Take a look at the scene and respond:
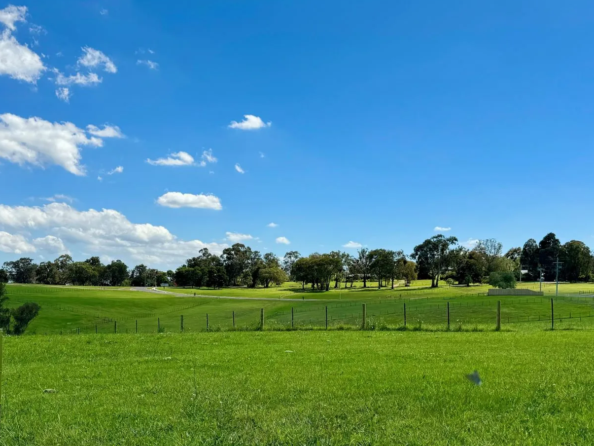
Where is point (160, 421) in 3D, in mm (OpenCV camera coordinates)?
(-2145, 3116, 7850)

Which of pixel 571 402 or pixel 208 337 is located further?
pixel 208 337

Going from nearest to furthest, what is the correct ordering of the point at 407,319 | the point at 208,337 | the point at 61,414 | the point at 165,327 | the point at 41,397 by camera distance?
1. the point at 61,414
2. the point at 41,397
3. the point at 208,337
4. the point at 407,319
5. the point at 165,327

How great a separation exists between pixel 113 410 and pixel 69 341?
14.4 meters

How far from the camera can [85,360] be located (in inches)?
631

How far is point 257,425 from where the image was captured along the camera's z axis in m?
7.57

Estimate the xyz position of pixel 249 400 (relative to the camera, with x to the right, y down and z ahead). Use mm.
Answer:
(-875, 3251, 9196)

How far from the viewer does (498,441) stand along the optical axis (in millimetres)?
6642

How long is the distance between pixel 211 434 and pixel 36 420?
3188 millimetres

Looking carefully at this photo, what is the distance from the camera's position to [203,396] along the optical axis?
380 inches

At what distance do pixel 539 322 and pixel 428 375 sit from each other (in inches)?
1140

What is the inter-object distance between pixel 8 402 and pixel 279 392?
522 cm

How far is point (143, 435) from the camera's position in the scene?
23.3ft

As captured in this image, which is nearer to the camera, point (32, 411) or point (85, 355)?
point (32, 411)

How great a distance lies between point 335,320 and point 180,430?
1362 inches

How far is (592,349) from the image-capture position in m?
15.6

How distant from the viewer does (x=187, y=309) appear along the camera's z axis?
72608mm

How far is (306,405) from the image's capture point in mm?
8730

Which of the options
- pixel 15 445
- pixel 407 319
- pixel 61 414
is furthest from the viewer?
pixel 407 319

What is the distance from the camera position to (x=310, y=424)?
7567mm

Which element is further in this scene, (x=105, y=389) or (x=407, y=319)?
(x=407, y=319)

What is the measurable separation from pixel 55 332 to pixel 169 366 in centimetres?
3977

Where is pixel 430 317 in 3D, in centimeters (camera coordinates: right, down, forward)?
(1128, 813, 4369)
